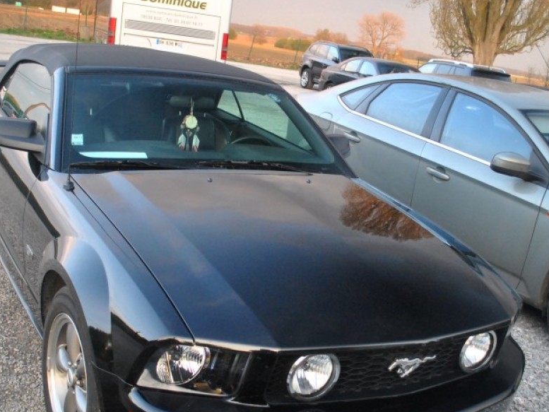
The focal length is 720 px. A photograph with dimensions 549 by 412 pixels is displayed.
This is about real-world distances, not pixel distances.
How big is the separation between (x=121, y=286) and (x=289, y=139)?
187 centimetres

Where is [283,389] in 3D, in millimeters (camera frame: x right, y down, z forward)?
(29, 575, 2212)

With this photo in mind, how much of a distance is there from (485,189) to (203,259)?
115 inches

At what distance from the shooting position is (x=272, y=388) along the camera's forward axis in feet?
7.23

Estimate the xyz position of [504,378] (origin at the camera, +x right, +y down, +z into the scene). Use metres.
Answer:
(0.89, 0.67, 2.71)

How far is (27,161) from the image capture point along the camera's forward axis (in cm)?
344

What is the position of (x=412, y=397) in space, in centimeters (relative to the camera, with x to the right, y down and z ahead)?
(48, 66, 241)

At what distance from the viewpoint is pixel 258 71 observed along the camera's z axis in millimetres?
29125

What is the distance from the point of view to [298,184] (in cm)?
346

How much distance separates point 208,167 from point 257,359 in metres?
1.50

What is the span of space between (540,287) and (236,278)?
2744 mm

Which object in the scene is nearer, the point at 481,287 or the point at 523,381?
the point at 481,287

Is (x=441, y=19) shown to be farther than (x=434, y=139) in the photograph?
Yes

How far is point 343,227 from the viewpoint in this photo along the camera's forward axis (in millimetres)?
3014

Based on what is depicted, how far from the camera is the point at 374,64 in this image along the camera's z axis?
63.3ft

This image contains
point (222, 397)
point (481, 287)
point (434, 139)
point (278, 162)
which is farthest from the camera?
point (434, 139)

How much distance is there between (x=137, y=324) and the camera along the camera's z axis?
223cm

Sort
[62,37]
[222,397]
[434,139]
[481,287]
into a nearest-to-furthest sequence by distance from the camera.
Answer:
[222,397]
[481,287]
[434,139]
[62,37]

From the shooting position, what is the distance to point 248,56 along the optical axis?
39.6 m

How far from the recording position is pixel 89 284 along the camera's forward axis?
97.9 inches

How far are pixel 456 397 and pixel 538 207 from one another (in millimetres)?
2363

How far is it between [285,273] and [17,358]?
1.72m

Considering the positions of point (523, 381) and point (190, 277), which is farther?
point (523, 381)
